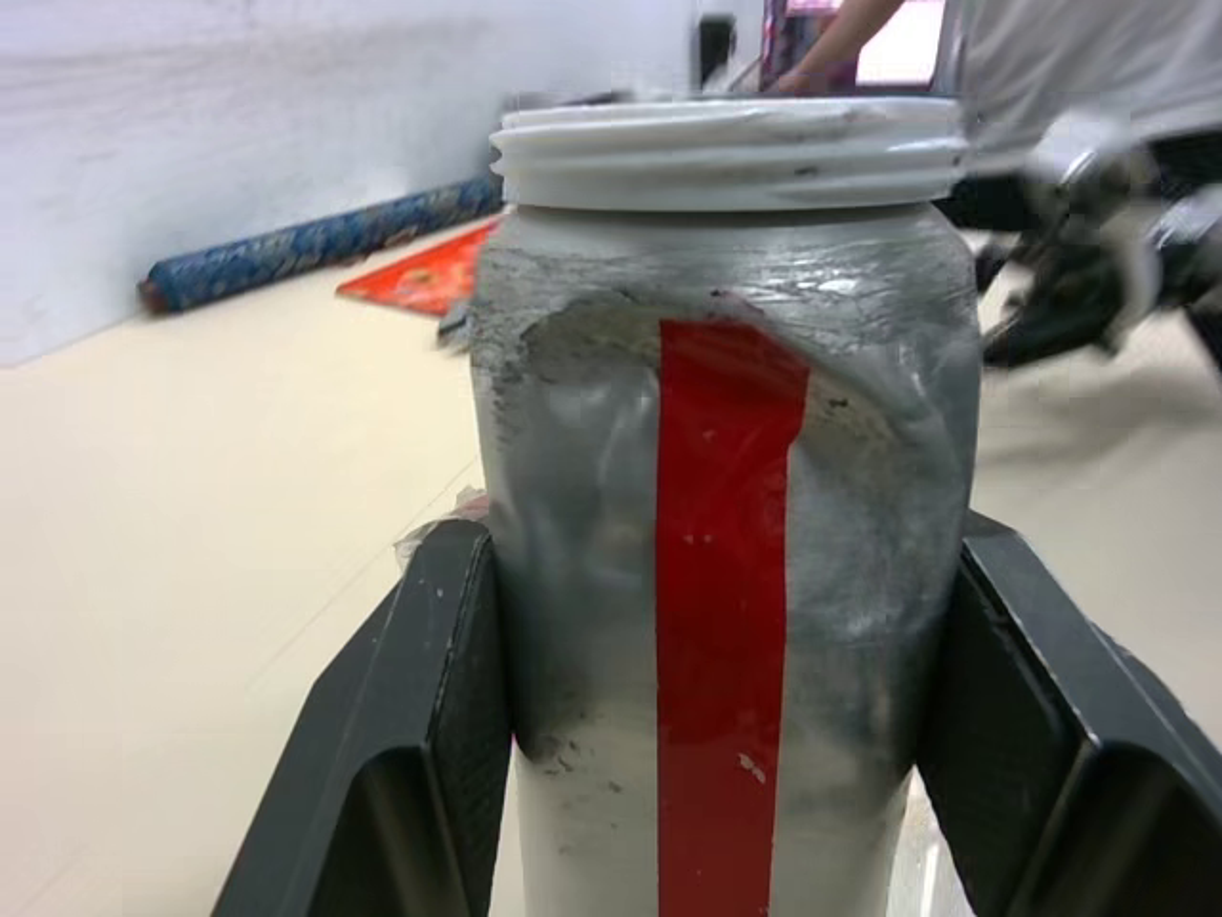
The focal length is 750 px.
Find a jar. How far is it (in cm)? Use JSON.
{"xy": [724, 572], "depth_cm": 6.4}
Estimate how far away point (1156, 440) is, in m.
0.39
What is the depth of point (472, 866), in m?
0.07
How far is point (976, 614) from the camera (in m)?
0.07
